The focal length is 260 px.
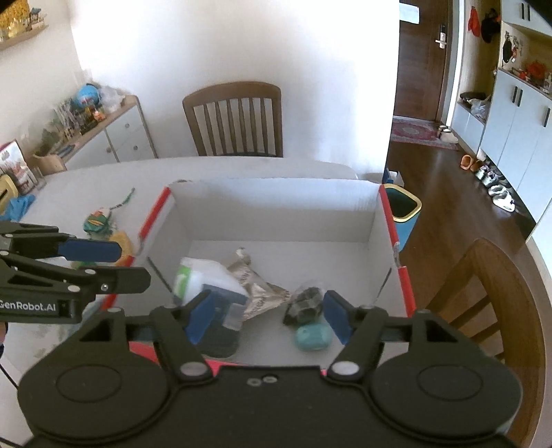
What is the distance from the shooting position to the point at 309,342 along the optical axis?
10.02 inches

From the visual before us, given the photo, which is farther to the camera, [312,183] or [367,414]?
[312,183]

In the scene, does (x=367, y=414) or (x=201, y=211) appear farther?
(x=201, y=211)

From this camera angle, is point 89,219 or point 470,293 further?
point 470,293

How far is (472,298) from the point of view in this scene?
38.30 inches

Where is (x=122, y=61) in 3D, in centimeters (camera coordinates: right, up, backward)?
(-77.4, 90.6, -94.1)

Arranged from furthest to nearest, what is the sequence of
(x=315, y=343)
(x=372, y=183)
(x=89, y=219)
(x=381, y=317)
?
(x=89, y=219) > (x=372, y=183) > (x=315, y=343) > (x=381, y=317)

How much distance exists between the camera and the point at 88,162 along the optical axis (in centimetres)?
85.8

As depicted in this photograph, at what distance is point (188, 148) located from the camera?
133.8 centimetres

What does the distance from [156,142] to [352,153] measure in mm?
1093

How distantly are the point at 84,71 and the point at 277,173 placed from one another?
142.3cm

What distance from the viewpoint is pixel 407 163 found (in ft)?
6.012

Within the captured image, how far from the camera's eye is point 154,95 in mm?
1104

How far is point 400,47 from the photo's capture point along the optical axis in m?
1.810

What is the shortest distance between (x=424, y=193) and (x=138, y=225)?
177.5 centimetres

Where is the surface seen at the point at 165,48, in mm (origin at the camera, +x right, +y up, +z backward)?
(-502, 891, -901)

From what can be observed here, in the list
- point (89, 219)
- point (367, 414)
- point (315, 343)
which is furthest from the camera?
point (89, 219)

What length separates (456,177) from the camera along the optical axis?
1.682 meters

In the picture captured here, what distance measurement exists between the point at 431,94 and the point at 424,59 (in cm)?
42.7

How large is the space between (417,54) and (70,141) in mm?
2982

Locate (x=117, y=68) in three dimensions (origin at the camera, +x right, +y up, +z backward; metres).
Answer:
(-0.814, 0.888, -0.969)

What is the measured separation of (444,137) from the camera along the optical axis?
203.8 cm

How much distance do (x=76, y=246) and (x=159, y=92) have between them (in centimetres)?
125.3
